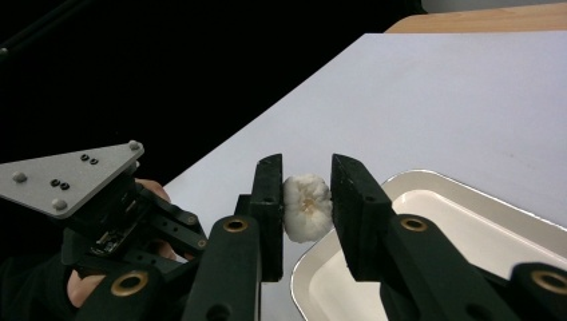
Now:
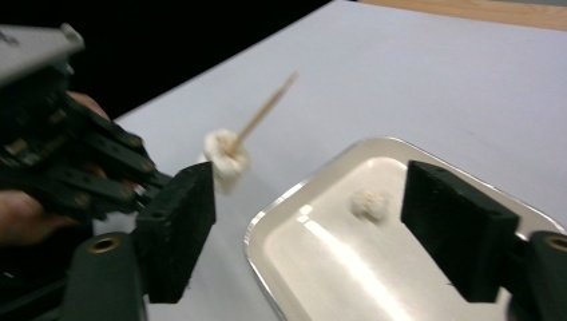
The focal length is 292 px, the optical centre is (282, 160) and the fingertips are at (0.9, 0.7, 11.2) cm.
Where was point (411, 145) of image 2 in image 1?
[442, 175]
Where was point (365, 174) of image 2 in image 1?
[401, 209]
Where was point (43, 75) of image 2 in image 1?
[118, 181]
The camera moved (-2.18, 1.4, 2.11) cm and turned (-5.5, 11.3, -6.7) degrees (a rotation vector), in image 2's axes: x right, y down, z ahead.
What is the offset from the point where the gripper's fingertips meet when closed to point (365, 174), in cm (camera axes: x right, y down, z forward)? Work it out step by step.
Match in image 1: (401, 209)
Lens distortion: small
Without the rotation = (401, 209) rotated by (5.5, -11.3, 6.7) degrees = (333, 188)
Parallax in x = 333 - 365 = -32 px
Pixels from centre = 333 - 282 = 51 px
Depth = (focal length * move right - pixels from centre * move ahead) / parallax = (292 * (-2.18) - 51 * 2.11) / (-32) = (-636.56 - 107.61) / (-32) = -744.17 / (-32) = 23.3 cm
Right of the camera = (x - centre x) * depth / focal length = (365 - 282) * 23.3 / 292 = 6.6 cm
Down from the camera = (y - centre y) * depth / focal length = (174 - 160) * 23.3 / 292 = 1.1 cm
From the fingertips = (right, down, depth) - fingertips = (6.6, 1.1, 23.3) - (0.9, 0.7, 11.2) = (5.7, 0.4, 12.1) cm
Between the fingers? no
